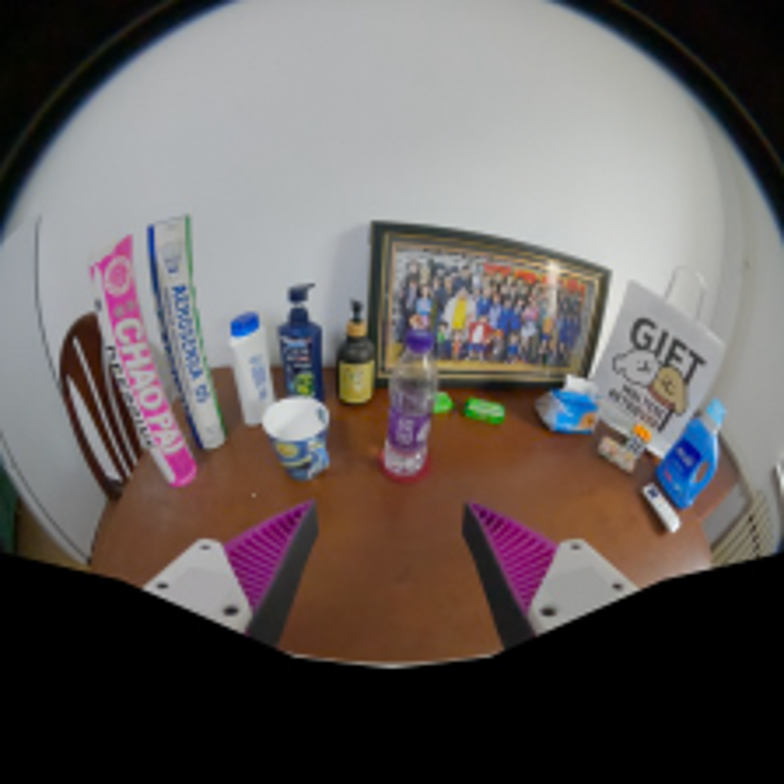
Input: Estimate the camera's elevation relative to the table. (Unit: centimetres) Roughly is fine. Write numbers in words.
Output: Thirty-nine centimetres.
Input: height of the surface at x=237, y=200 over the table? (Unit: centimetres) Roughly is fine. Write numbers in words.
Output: Forty centimetres.
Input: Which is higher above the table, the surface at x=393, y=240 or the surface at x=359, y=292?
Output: The surface at x=393, y=240.
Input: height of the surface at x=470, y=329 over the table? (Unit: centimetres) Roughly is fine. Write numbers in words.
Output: Fourteen centimetres.
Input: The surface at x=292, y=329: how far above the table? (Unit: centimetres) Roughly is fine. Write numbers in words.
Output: Seventeen centimetres.
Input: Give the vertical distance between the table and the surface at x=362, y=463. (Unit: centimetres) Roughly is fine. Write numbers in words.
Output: Zero centimetres.
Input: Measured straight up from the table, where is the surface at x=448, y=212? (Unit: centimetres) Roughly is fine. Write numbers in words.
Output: Thirty-eight centimetres.
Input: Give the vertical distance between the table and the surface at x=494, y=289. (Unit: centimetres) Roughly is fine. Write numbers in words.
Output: Twenty-three centimetres.
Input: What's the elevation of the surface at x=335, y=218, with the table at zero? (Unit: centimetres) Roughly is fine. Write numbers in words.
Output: Thirty-five centimetres.
